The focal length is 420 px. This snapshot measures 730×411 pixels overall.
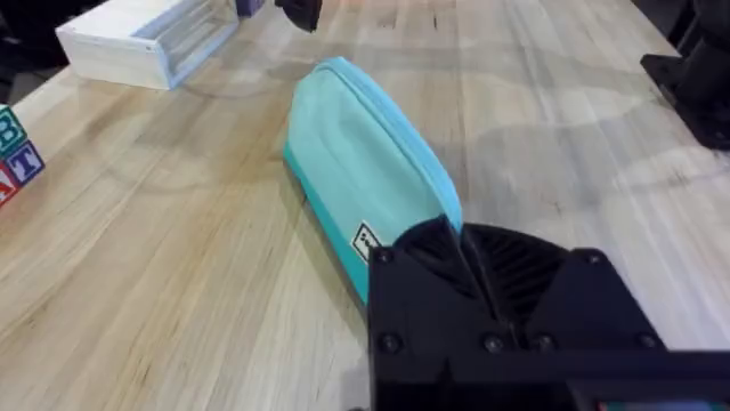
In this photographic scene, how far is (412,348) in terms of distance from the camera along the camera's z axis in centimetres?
10.7

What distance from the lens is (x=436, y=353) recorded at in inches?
4.16

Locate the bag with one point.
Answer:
(365, 161)

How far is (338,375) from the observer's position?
0.238m

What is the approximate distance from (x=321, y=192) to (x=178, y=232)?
120 millimetres

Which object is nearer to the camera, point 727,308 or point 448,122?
point 727,308

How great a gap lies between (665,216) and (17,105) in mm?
640

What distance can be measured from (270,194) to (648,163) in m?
0.377

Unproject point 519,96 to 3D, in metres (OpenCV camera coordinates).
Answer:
(0.198, -0.142, 0.522)

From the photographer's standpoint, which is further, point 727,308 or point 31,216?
point 31,216

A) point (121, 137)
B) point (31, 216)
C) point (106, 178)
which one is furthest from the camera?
point (121, 137)

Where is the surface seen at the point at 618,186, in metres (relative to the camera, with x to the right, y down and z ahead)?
(0.241, -0.022, 0.390)

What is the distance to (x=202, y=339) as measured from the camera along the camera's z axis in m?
0.250

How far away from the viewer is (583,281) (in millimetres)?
125

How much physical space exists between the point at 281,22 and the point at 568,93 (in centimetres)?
44.3

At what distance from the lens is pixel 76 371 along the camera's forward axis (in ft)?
0.759

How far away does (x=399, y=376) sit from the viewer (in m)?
0.099

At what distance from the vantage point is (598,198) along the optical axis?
376 mm
